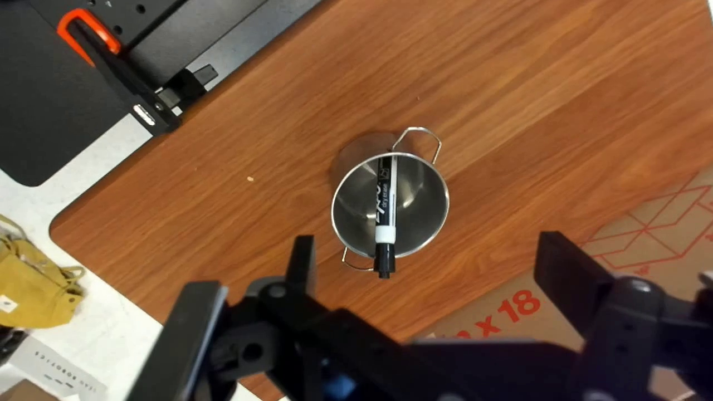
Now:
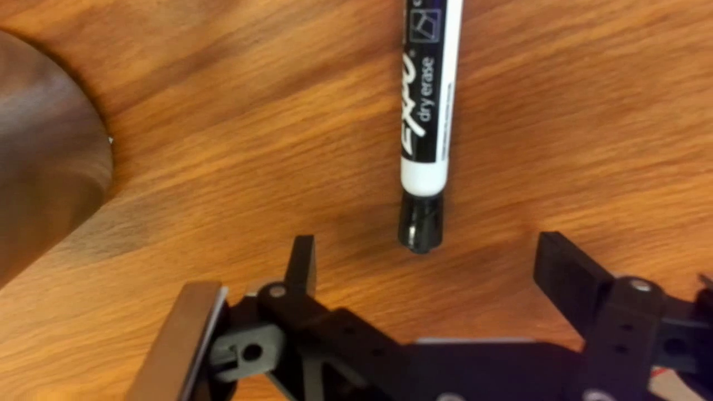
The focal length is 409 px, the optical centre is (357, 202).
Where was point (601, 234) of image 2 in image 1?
[637, 143]
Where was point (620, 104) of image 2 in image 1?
[631, 90]
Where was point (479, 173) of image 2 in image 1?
[583, 133]
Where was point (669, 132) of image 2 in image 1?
[652, 95]
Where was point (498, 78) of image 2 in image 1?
[584, 94]
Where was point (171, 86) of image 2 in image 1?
[451, 136]
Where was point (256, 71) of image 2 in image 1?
[488, 119]
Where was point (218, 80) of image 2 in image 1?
[472, 127]
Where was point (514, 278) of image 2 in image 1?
[605, 175]
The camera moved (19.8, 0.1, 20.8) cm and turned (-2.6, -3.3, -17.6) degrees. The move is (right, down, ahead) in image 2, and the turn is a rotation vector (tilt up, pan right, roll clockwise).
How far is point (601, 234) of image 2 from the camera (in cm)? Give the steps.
Same point in image 1: (637, 143)
Lens distortion: small
Without the rotation = (637, 143) rotated by (2.6, 3.3, 17.6) degrees = (682, 217)
Disparity in x = 682 - 601 = 81 px
Pixels from centre = 682 - 357 = 325 px
Depth = (focal length * move right - pixels from centre * move ahead) / disparity = (409 * 19.8 - 325 * 20.8) / 81 = (8098.2 - 6760) / 81 = 1338.2 / 81 = 16.5 cm
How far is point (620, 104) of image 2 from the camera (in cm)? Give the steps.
Same point in image 1: (631, 90)
Lens distortion: small
Without the rotation = (631, 90) rotated by (2.6, 3.3, 17.6) degrees = (694, 162)
Disparity in x = 694 - 620 = 74 px
Pixels from centre = 694 - 357 = 337 px
Depth = (focal length * move right - pixels from centre * move ahead) / disparity = (409 * 19.8 - 337 * 20.8) / 74 = (8098.2 - 7009.6) / 74 = 1088.6 / 74 = 14.7 cm
